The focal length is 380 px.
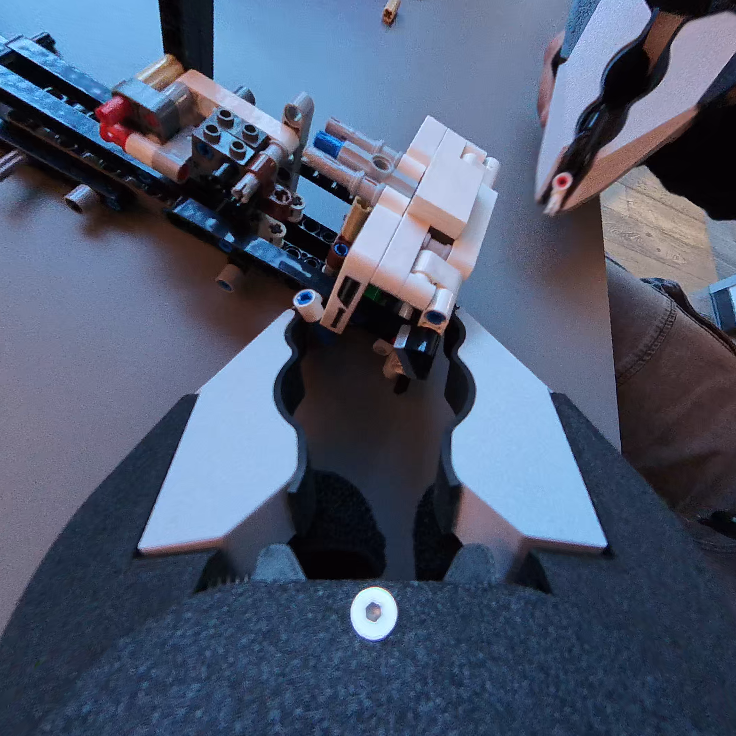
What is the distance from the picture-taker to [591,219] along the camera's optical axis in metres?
0.232

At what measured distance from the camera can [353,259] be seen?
0.306ft

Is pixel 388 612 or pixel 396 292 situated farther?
pixel 396 292

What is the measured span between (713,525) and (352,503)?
448 mm

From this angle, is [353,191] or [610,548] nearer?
[610,548]

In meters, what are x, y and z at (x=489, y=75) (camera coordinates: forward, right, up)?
(0.240, 0.081, 0.196)

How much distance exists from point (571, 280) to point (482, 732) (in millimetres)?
218

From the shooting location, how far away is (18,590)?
0.110 meters

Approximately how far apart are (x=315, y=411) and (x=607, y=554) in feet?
0.347

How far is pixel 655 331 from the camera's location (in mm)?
419

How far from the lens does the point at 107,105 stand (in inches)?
4.08

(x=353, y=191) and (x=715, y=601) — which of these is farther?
(x=353, y=191)

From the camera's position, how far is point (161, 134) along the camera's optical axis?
109mm

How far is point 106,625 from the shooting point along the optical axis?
5.5 centimetres

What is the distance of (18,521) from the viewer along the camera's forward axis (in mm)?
114

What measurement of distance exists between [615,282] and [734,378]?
17.7 centimetres

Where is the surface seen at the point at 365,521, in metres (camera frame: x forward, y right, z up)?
(0.138, 0.000, -0.054)

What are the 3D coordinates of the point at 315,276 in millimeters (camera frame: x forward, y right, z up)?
(126, -17, 31)

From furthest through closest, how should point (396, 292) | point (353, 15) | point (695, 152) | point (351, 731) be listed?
point (695, 152), point (353, 15), point (396, 292), point (351, 731)

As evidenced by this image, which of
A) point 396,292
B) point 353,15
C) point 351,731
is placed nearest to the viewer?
point 351,731

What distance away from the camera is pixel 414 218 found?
10.0 centimetres
